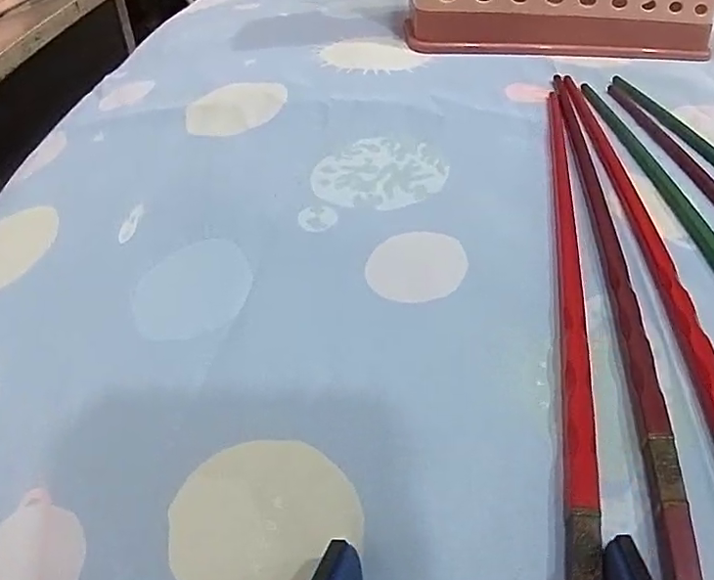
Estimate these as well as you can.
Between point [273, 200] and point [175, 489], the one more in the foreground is point [175, 489].
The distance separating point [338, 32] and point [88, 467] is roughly 0.29 m.
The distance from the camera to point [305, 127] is 0.25 m.
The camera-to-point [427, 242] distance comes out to 0.19 m.
